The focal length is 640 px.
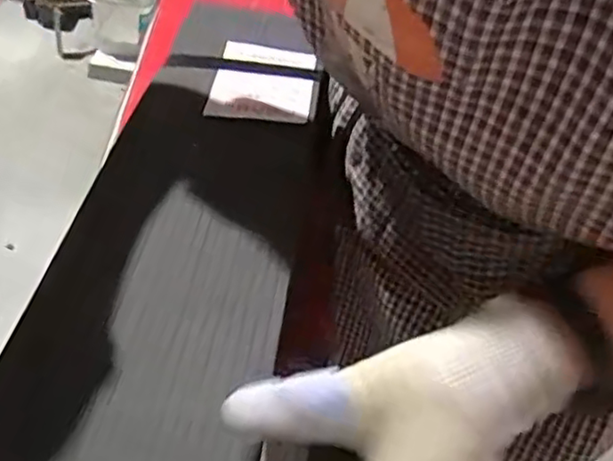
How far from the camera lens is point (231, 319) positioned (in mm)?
337

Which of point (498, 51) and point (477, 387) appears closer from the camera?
point (498, 51)

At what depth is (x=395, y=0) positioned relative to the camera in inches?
9.56

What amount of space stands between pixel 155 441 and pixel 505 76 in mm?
212

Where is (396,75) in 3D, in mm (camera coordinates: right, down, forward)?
(39, -67, 279)

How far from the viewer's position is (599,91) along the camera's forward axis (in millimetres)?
227

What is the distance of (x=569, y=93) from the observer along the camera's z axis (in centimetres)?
24.0

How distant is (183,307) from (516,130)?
18.6cm

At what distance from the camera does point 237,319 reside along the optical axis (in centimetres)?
33.7

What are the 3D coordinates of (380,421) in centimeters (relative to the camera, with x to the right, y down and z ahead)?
(2.9, 7.6, 26.4)

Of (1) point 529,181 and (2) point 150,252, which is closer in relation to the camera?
(1) point 529,181

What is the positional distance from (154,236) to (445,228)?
0.640 ft

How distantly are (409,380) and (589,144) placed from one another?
11.4 centimetres

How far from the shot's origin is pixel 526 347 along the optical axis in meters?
0.266

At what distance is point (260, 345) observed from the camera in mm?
327

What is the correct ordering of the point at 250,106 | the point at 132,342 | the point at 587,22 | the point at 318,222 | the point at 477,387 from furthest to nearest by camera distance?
the point at 318,222 > the point at 250,106 > the point at 132,342 > the point at 477,387 > the point at 587,22

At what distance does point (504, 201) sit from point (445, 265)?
0.163 meters

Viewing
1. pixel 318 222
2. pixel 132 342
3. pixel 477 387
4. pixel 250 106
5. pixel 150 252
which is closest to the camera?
pixel 477 387

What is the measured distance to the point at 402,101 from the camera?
291 mm

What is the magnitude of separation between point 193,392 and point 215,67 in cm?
28.9

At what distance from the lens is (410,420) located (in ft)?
0.863

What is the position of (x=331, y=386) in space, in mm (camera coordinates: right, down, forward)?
(10, 64, 273)

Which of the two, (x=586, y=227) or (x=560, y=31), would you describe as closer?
(x=560, y=31)
